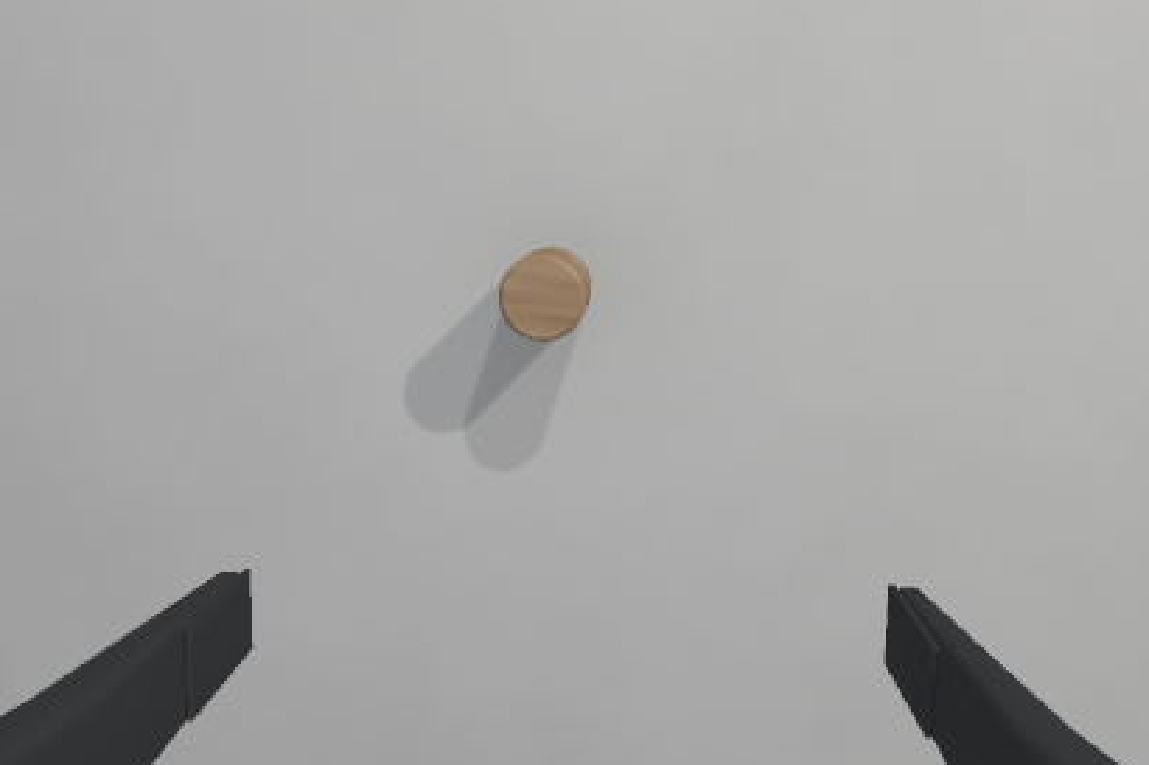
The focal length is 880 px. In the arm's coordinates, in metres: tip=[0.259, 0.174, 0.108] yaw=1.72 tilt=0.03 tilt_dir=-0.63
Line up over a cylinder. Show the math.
Cylinder: pixel (545, 295)
Spot straight below the gripper: (605, 401)
Error right in the picture ≈ -0.015 m
Error up in the picture ≈ 0.036 m
Picture right, in the arm's axes = (cos(yaw), sin(yaw)) = (cos(1.72), sin(1.72)) = (-0.149, 0.989)
Picture up, in the arm's axes = (-sin(yaw), cos(yaw)) = (-0.989, -0.149)
Move = error right * picture right + error up * picture up = -0.015 * (-0.149, 0.989) + 0.036 * (-0.989, -0.149) = (-0.033, -0.020) m
Goal = tip + move = (0.259, 0.174) + (-0.033, -0.020) = (0.226, 0.154) m
Length of the move = sqrt((-0.033)^2 + (-0.020)^2) = 0.039 m
Lined up already (within 0.02 m)? 0.039 >= 0.02, so no
